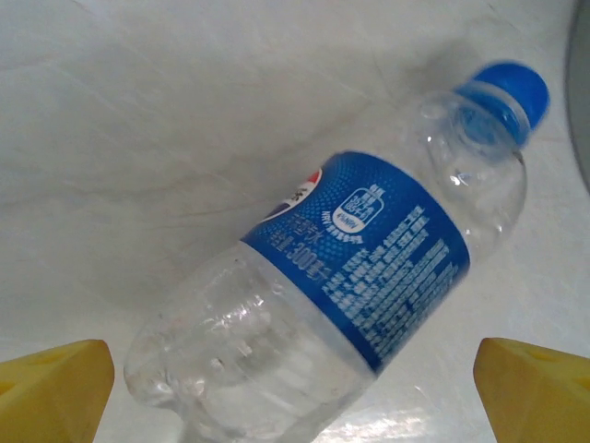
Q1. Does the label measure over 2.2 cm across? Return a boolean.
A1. True

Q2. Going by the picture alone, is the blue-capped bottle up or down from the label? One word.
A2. down

